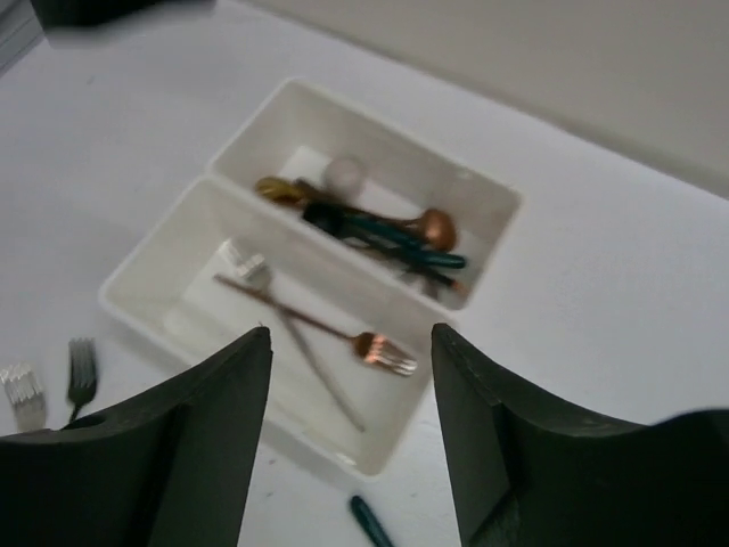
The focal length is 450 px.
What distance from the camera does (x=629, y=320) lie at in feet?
1.523

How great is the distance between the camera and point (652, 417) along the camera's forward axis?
16.83 inches

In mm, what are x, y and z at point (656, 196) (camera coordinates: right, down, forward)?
(342, -95, 526)

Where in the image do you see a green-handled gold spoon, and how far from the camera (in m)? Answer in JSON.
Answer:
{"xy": [370, 519], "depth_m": 0.378}

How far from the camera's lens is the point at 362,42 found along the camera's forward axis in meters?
0.591

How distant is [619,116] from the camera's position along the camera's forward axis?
1.684ft

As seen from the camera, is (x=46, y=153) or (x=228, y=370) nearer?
(x=228, y=370)

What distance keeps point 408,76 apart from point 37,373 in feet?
1.745

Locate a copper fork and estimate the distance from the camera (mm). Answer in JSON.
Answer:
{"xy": [382, 350], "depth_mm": 429}

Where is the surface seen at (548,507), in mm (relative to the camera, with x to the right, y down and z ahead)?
(24, 30, 58)

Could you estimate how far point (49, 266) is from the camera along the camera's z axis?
46.2 cm

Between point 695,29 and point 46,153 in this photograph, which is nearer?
point 695,29

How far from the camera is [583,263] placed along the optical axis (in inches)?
19.17

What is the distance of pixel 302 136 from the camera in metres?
0.516

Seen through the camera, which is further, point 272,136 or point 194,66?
point 194,66

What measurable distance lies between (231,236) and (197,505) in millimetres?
410

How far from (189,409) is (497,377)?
0.202ft

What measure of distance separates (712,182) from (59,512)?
2.186ft

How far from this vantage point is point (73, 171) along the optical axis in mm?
507
